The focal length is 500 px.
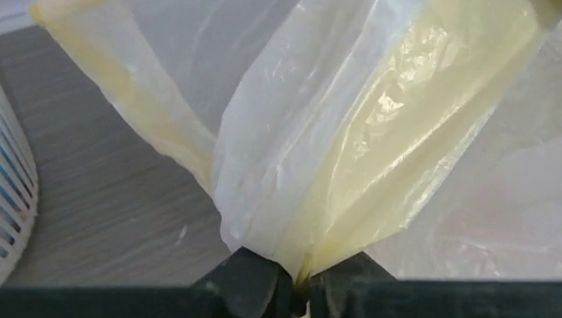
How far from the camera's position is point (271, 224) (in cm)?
9.5

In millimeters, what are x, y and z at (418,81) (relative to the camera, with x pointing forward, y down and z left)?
(95, -15, -26)

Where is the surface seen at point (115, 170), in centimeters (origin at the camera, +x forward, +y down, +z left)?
(59.0, 1.3, 19.0)

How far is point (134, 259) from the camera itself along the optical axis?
554 millimetres

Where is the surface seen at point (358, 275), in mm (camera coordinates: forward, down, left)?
(88, 21, -14)

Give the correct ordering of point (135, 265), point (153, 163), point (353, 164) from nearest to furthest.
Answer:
point (353, 164) → point (135, 265) → point (153, 163)

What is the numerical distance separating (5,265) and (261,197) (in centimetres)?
46.9

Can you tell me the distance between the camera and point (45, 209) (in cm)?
56.3

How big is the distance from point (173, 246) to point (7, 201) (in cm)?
18.0

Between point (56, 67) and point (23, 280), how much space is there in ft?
0.85

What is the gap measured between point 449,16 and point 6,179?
0.42 m

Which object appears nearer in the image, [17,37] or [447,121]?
[447,121]

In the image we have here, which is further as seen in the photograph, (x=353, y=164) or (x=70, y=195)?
(x=70, y=195)

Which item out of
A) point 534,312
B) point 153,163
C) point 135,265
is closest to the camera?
point 534,312

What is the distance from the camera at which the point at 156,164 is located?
0.60 metres

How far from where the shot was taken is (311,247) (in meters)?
0.09

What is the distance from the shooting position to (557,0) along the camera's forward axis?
0.10m

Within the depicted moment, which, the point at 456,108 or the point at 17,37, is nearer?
the point at 456,108

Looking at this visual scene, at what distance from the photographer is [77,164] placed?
1.925ft

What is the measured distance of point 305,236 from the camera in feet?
0.30

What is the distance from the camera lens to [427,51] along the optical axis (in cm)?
9.5

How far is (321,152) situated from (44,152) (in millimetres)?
566
